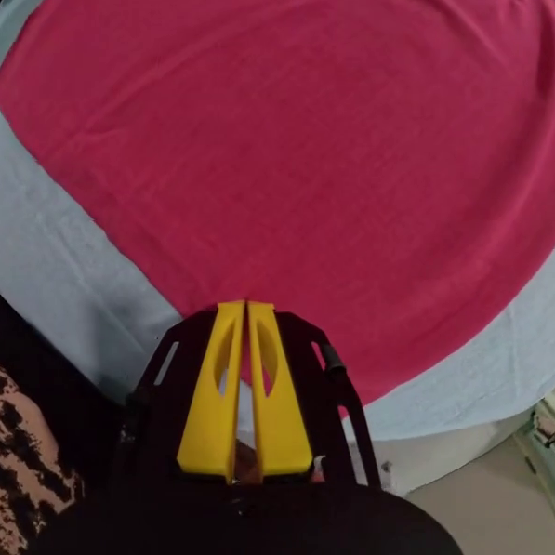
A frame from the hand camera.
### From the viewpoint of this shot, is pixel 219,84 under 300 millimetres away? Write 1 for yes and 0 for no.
1

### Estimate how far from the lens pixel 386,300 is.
210 millimetres.

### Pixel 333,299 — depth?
213 millimetres.

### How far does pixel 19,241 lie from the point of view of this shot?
219 millimetres.

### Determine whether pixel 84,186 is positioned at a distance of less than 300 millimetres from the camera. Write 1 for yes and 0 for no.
1

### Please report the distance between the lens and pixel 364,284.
208 millimetres.

